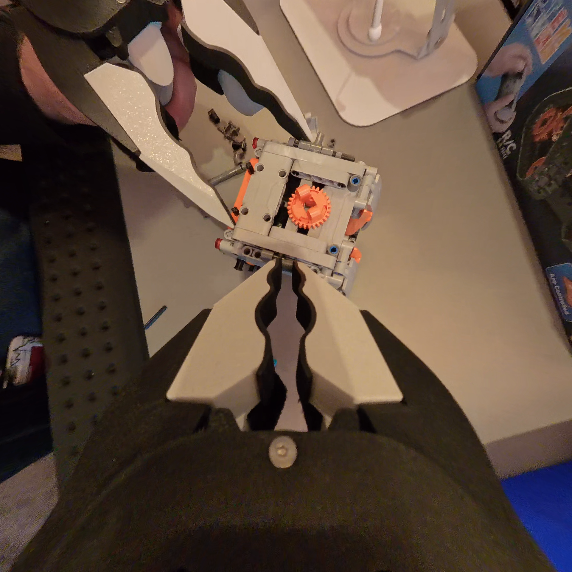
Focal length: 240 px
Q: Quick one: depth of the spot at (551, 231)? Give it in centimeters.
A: The depth is 22.2 cm.
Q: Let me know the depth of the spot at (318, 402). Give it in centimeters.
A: About 7.3 cm from the camera.
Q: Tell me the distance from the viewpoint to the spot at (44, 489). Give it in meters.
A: 1.152 m or so.
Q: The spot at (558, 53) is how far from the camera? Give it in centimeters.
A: About 19.0 cm.
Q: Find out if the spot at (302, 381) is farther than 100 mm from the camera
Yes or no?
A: no
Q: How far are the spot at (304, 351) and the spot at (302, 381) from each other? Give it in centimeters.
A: Looks like 0.9 cm.
